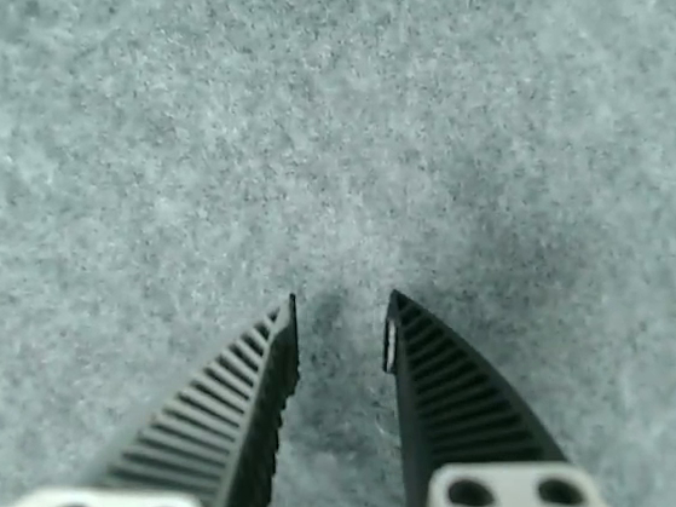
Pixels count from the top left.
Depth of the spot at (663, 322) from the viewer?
15.7 centimetres
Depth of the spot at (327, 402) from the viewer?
14.3 centimetres
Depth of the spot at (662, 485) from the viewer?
16.1 centimetres
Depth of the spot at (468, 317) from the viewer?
14.9 centimetres
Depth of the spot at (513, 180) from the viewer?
14.8 centimetres
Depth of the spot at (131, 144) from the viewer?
13.2 centimetres
